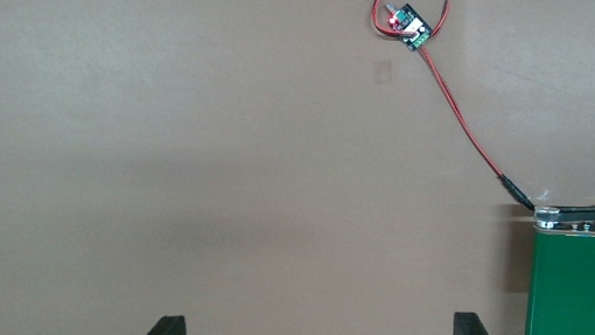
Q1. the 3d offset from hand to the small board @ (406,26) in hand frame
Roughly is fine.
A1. 3 inches to the right / 7 inches up / 16 inches forward

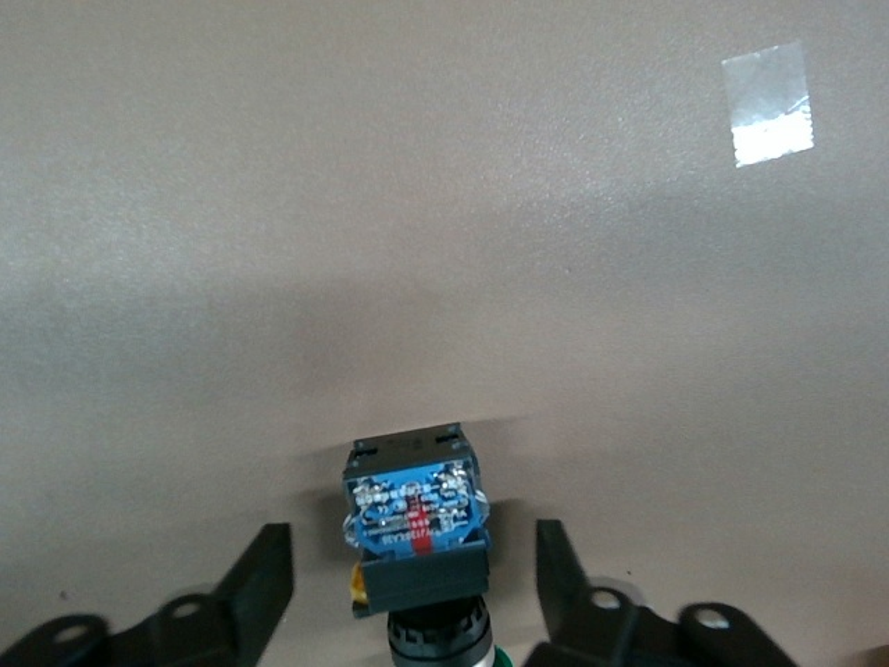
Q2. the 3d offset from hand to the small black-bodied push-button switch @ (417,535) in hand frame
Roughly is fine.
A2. 0 inches to the right / 1 inch up / 1 inch back

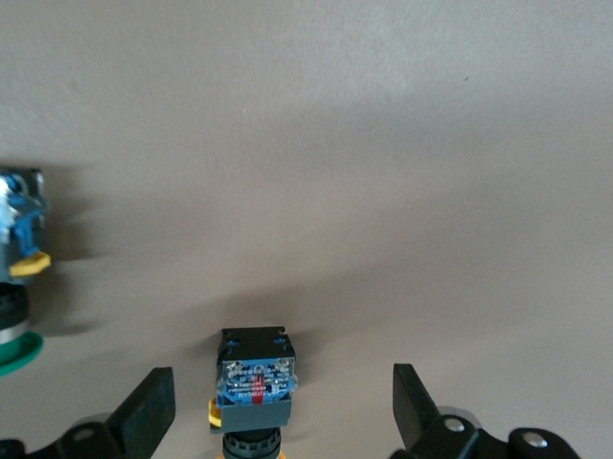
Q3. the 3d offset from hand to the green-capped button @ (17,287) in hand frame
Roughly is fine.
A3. 4 inches to the left / 2 inches up / 1 inch back

